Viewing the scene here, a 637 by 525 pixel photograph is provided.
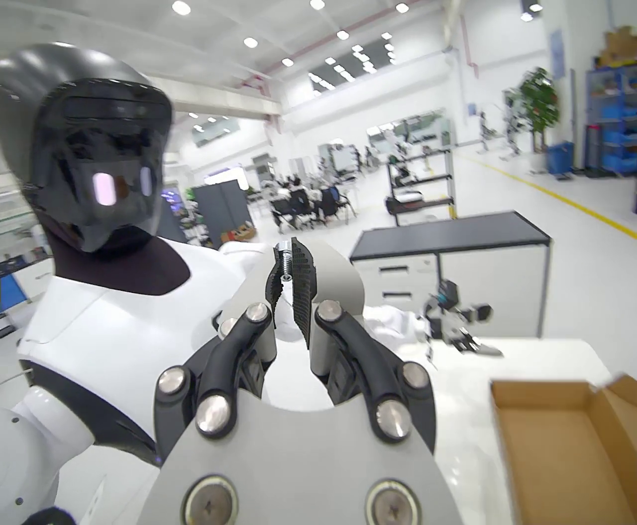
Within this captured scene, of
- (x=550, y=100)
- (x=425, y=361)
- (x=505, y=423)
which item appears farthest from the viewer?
(x=550, y=100)

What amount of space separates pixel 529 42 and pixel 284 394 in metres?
7.674

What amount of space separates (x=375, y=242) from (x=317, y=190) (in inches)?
143.30

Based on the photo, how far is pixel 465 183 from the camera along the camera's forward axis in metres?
4.696

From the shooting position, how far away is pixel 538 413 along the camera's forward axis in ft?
1.648

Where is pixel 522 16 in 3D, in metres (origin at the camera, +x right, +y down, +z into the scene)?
(4.525, -4.969, 4.259)

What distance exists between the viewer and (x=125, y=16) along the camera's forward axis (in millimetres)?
3450

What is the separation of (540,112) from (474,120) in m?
2.164

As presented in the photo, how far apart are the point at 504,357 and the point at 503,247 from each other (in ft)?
1.308

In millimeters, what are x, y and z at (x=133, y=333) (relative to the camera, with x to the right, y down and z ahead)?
(-201, 93, 271)

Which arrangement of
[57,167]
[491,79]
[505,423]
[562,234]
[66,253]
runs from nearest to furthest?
[57,167], [66,253], [505,423], [562,234], [491,79]

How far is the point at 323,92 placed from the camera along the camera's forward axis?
701.5 centimetres

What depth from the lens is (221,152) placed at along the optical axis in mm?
6878

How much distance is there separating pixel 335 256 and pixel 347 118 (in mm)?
8087

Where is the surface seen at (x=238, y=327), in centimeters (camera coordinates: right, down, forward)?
(-2.4, 2.6, 8.2)

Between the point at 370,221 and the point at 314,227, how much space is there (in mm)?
1292

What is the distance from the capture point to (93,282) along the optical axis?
0.947 feet

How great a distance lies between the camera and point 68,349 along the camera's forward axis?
24.1 centimetres

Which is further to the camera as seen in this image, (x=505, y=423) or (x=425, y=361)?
(x=425, y=361)

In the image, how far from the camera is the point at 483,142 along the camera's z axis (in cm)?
564.6

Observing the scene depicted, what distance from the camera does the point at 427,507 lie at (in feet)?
0.139

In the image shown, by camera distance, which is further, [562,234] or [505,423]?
[562,234]

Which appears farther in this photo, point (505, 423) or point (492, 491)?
point (505, 423)
